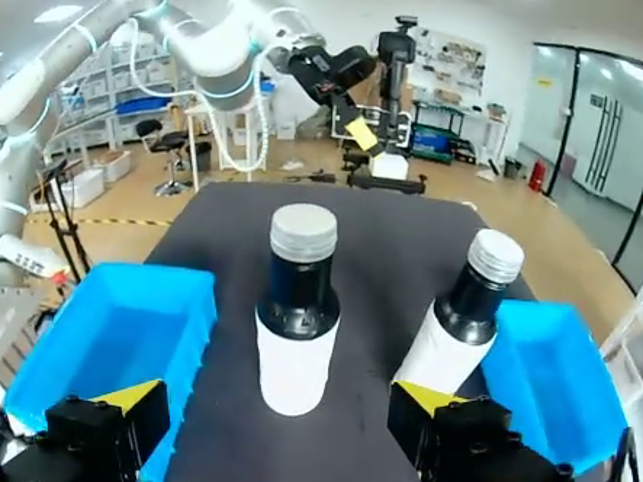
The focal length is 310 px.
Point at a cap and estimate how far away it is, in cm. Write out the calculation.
Location: (304, 230)
Edges: (270, 233), (336, 233)
Size in the image = 336 - 270 = 66 px
Real size ≈ 3.7 cm
Distance = focal length · real size / size in the image = 310 · 3.7 / 66 = 17.4 cm
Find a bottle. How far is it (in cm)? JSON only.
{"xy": [456, 337], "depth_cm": 20.2}
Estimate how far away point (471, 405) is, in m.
0.071
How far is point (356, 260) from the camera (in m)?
0.486
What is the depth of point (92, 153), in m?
3.514
